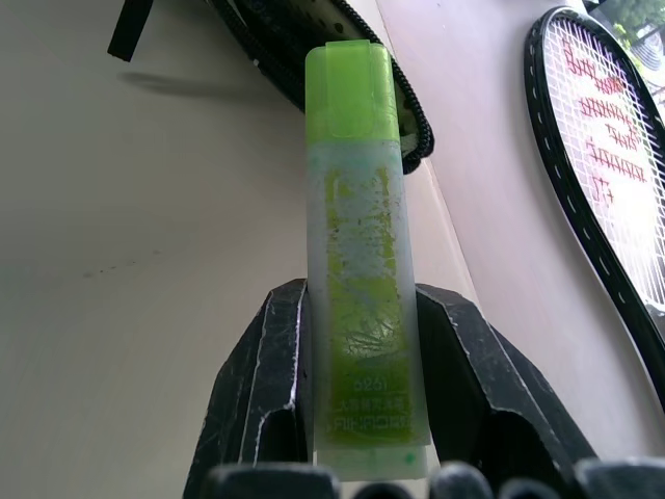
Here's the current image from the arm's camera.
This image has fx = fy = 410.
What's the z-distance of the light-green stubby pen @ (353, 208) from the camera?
9.0 centimeters.
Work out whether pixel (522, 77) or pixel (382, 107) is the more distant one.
Pixel (522, 77).
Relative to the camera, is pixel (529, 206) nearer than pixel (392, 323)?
No.
